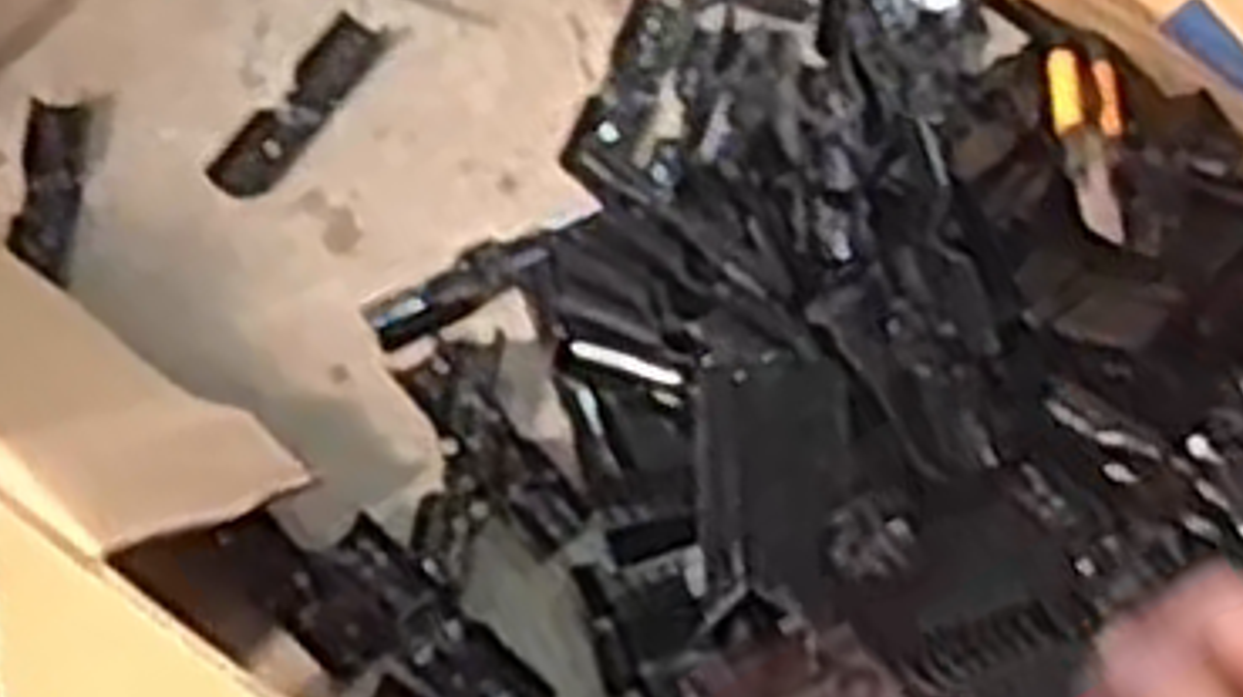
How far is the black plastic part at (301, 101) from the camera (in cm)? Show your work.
Endpoints: (373, 25), (224, 195)
Physical size ≈ 12.3 cm
Apparent size = √((373 − 224)² + (195 − 25)²) = 226 px
Focal length ≈ 2250 px
Distance = focal length × physical size ÷ apparent size = 2250 × 12.3 ÷ 226 = 122.5 cm
